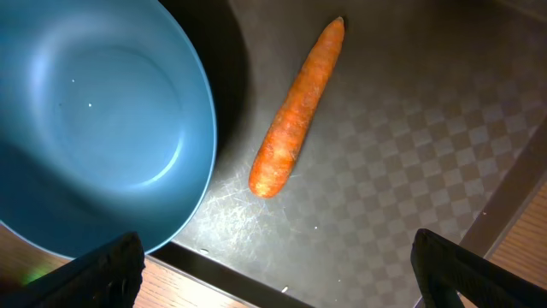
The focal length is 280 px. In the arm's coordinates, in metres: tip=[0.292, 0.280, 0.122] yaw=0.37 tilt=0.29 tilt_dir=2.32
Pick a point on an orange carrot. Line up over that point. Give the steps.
Orange carrot: at (282, 145)
Where the gripper would land: (287, 177)
Offset right in the image ≈ -0.005 m
Offset up in the image ≈ 0.024 m
Image right, in the arm's axes = (cos(yaw), sin(yaw)) = (cos(0.37), sin(0.37)) = (0.932, 0.362)
Image up, in the arm's axes = (-sin(yaw), cos(yaw)) = (-0.362, 0.932)
Move = offset right × image right + offset up × image up = -0.005 × (0.932, 0.362) + 0.024 × (-0.362, 0.932) = (-0.013, 0.021) m
New position = tip + move = (0.292, 0.280) + (-0.013, 0.021) = (0.279, 0.301) m
Distance to move = √((-0.013)² + 0.021²) = 0.025 m
Already lined up (within 0.02 m)? 0.025 ≥ 0.02, so no
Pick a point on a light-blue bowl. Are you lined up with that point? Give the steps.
Light-blue bowl: at (108, 124)
Where the gripper would land: (287, 177)
Offset right in the image ≈ -0.151 m
Offset up in the image ≈ 0.036 m
Image right, in the arm's axes = (cos(yaw), sin(yaw)) = (cos(0.37), sin(0.37)) = (0.932, 0.362)
Image up, in the arm's axes = (-sin(yaw), cos(yaw)) = (-0.362, 0.932)
Move = offset right × image right + offset up × image up = -0.151 × (0.932, 0.362) + 0.036 × (-0.362, 0.932) = (-0.154, -0.021) m
New position = tip + move = (0.292, 0.280) + (-0.154, -0.021) = (0.138, 0.259) m
Distance to move = √((-0.154)² + (-0.021)²) = 0.155 m
Lined up (within 0.02 m)? 0.155 ≥ 0.02, so no
